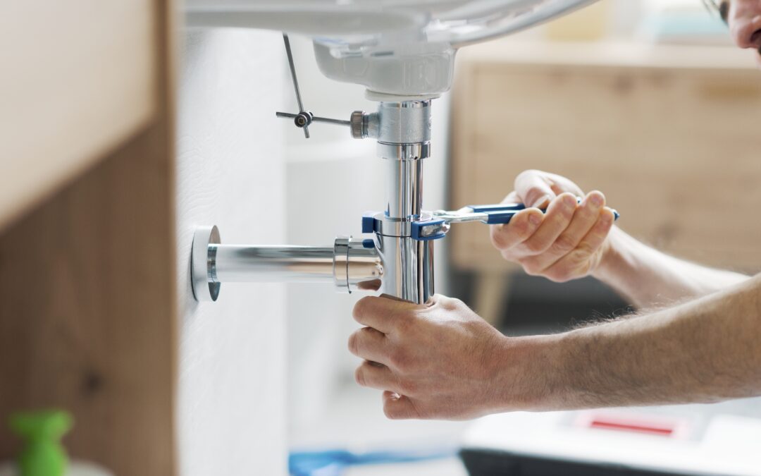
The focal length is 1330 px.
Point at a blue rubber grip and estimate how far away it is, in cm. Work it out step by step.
Location: (506, 212)
Endpoints: (468, 206), (620, 214)
Span in the image = sqrt((620 - 468)**2 + (214 - 206)**2) = 152 px
Physical span ~ 13.1 cm
Depth = focal length * physical span / span in the image = 1330 * 13.1 / 152 = 114.6 cm
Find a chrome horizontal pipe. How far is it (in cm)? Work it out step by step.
Location: (282, 264)
Endpoints: (190, 263), (382, 266)
Span in the image = sqrt((382 - 190)**2 + (266 - 263)**2) = 192 px
Physical span ~ 15.8 cm
Depth = focal length * physical span / span in the image = 1330 * 15.8 / 192 = 109.4 cm
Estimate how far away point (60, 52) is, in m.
0.730
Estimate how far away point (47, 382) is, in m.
0.826
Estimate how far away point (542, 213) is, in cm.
114.1
